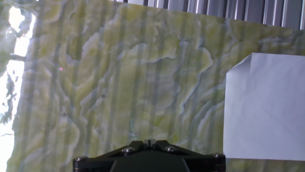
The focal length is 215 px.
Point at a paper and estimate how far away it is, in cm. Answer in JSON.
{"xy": [264, 110], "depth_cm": 43.4}
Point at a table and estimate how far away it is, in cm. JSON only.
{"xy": [119, 82], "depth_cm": 42.4}
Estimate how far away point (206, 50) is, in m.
0.43
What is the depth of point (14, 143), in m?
0.42
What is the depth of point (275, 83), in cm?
43.4
